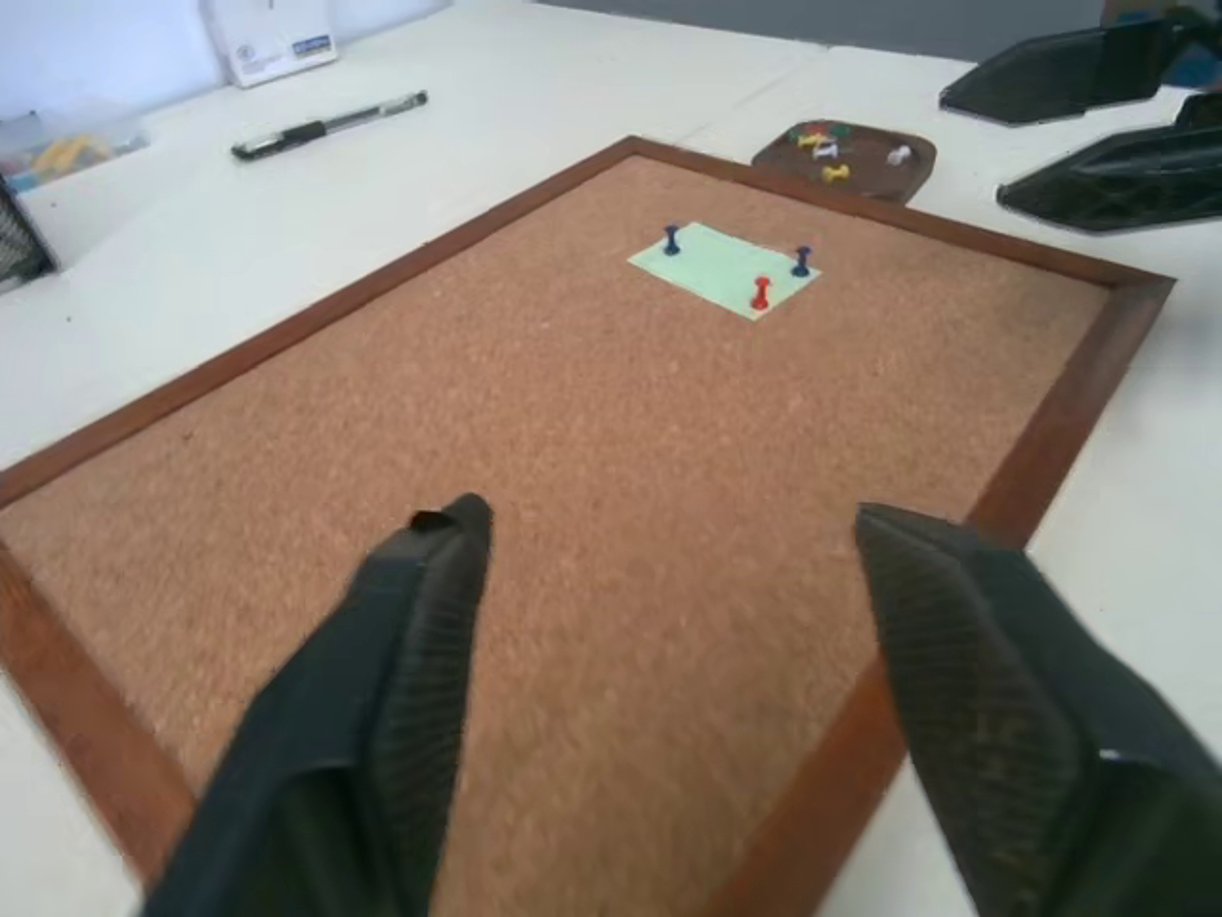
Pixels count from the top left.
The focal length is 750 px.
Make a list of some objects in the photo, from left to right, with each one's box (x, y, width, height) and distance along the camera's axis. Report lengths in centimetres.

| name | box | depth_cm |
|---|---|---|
| brown cork board | [0, 139, 1170, 778] | 18.7 |
| black mesh holder | [0, 178, 55, 114] | 38.8 |
| clear plastic container | [0, 101, 149, 92] | 48.4 |
| white box | [202, 0, 136, 88] | 59.4 |
| black pen | [231, 92, 197, 70] | 49.4 |
| light green paper | [630, 224, 189, 97] | 34.1 |
| small brown tray | [752, 118, 184, 85] | 42.6 |

